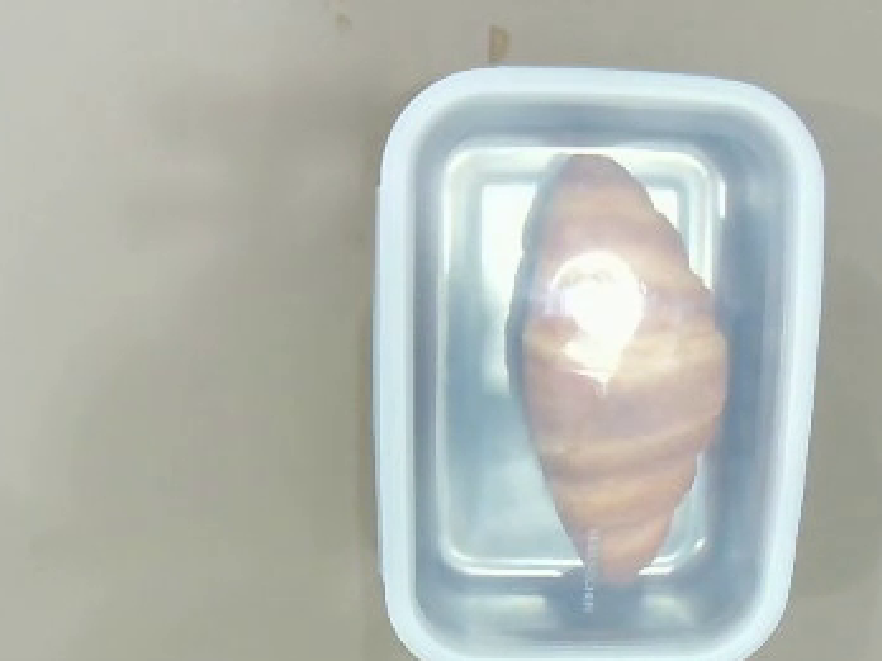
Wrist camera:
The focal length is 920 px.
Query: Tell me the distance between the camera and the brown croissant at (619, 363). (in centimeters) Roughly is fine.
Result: roughly 28cm
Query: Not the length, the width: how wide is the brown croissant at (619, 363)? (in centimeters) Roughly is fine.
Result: roughly 7cm
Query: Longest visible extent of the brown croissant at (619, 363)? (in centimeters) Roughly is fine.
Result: roughly 13cm
